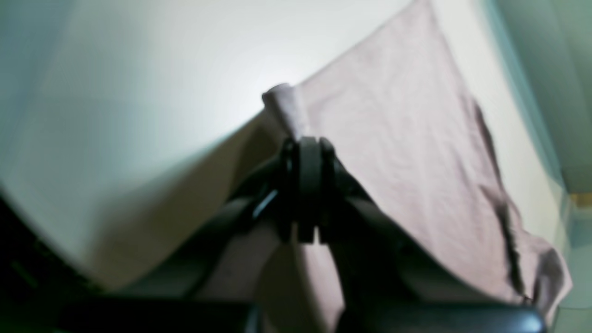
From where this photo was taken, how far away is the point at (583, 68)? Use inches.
21.1 inches or so.

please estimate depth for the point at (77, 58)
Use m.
Roughly 0.162 meters from the viewpoint.

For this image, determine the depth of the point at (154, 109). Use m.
0.179 meters, roughly.

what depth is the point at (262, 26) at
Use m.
Close to 0.240 meters.

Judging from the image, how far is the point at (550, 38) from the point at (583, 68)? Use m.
It's about 0.100 meters.

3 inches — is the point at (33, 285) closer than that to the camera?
No

